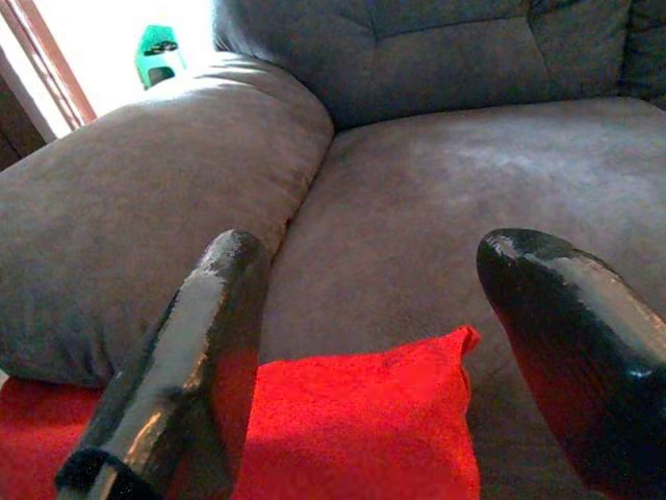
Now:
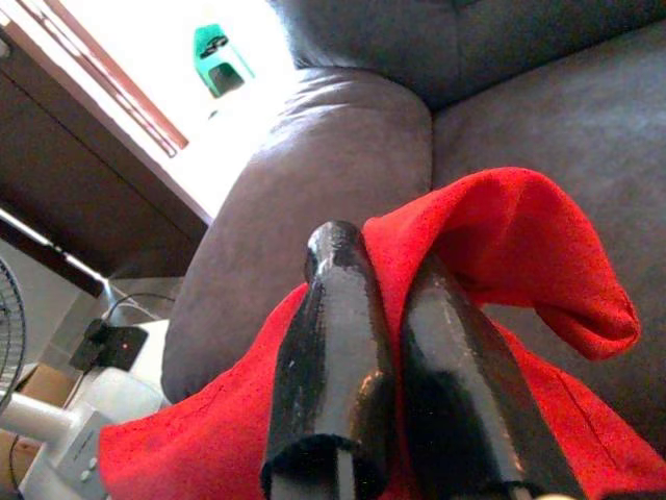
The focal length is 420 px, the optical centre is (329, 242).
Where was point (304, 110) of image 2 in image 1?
[205, 78]
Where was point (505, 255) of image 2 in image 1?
moved
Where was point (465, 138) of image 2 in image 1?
[356, 150]
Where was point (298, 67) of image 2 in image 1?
[218, 48]
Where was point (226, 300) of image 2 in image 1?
[16, 204]
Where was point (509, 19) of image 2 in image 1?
[420, 60]
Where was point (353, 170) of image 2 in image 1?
[229, 131]
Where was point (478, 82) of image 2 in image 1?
[382, 111]
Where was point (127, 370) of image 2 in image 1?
out of view
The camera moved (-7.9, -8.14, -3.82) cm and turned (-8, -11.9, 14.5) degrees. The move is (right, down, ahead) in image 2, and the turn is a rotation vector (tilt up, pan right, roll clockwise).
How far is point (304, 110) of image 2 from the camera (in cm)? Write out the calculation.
Match in image 1: (205, 78)
Lens distortion: small
Without the rotation = (205, 78) rotated by (8, 11.9, -14.5) degrees = (246, 44)
Disparity in y = 44 - 110 = -66 px
Pixels from centre = 44 - 242 = -198 px
Depth = (focal length × move down - pixels from centre × move ahead) / disparity = (420 × (-8.14) - (-198) × (-3.82)) / (-66) = (-3418.8 - 756.36) / (-66) = -4175.16 / (-66) = 63.3 cm
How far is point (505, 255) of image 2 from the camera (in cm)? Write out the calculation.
Match in image 1: it moved, so can't triangulate
Estimated depth ≈ 8.4 cm
